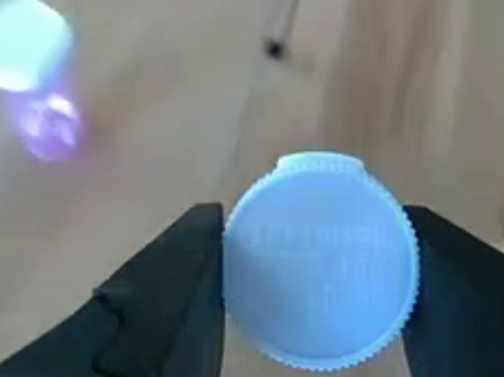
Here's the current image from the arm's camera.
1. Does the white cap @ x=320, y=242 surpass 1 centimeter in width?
Yes
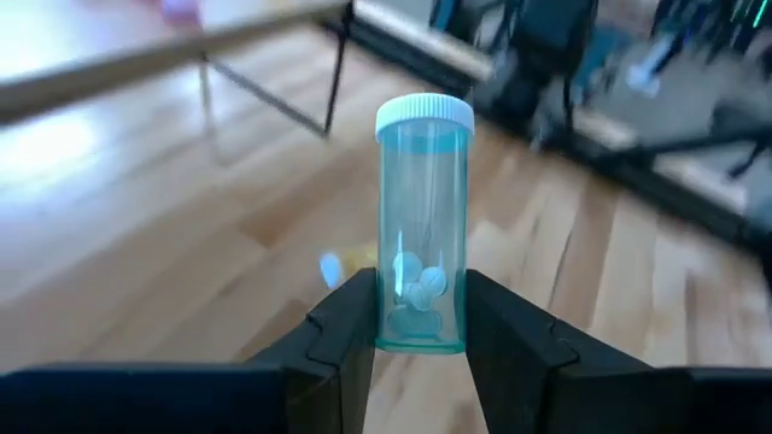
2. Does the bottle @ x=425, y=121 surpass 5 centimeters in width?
No
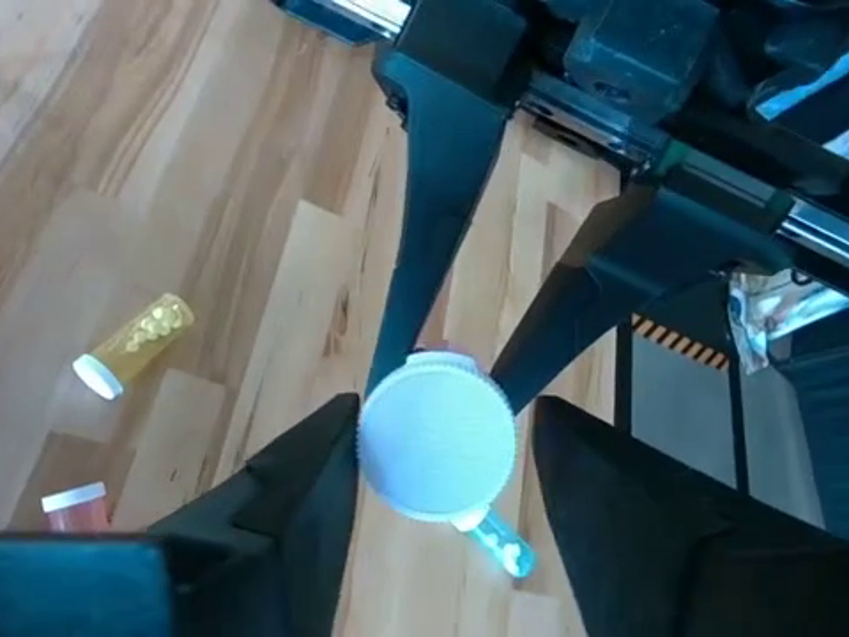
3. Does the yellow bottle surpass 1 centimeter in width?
Yes
